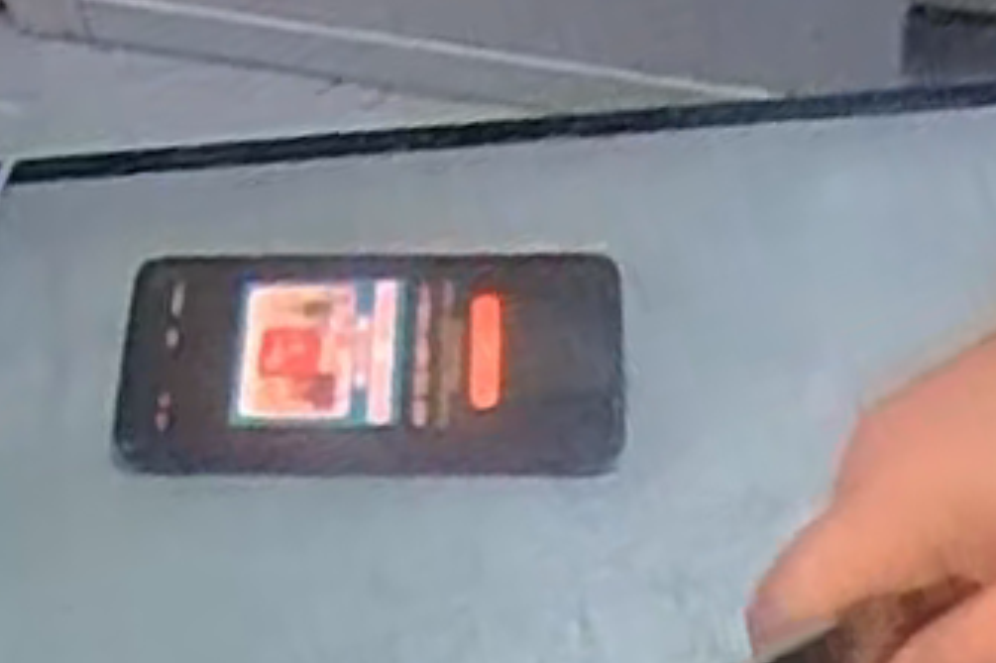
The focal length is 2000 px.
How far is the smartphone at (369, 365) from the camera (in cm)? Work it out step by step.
Opposite edges: (118, 365), (627, 365)
Physical span across the view ~ 17.1 cm
Span in the image = 627 - 118 = 509 px
Depth = focal length * physical span / span in the image = 2000 * 17.1 / 509 = 67.2 cm
